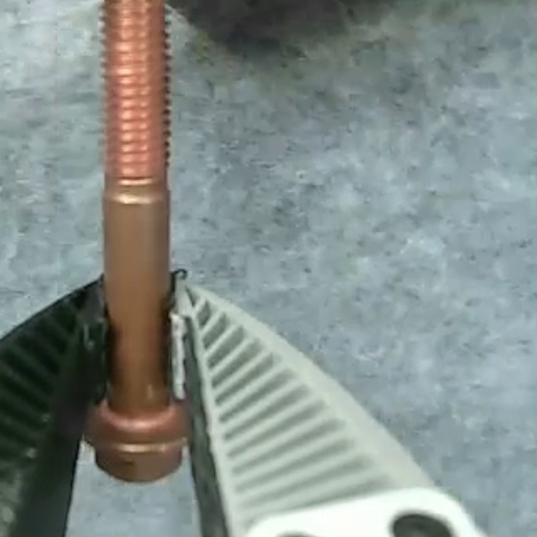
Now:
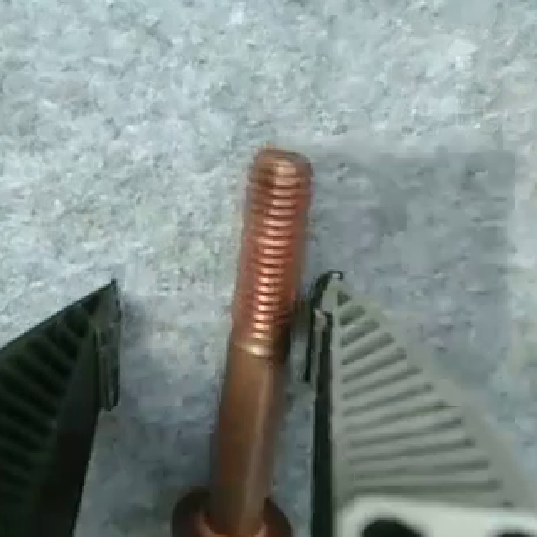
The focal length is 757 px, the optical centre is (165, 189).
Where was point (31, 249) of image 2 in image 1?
out of view
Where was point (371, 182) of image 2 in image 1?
out of view
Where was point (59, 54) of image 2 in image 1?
out of view
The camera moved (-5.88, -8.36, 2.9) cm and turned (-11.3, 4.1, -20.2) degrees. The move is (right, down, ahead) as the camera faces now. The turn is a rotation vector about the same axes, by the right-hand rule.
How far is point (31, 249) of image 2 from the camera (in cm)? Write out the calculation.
In image 1: out of view, so can't triangulate
Depth by eye ≈ 12.0 cm
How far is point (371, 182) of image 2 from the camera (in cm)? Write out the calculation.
In image 1: out of view, so can't triangulate
Depth by eye ≈ 11.6 cm
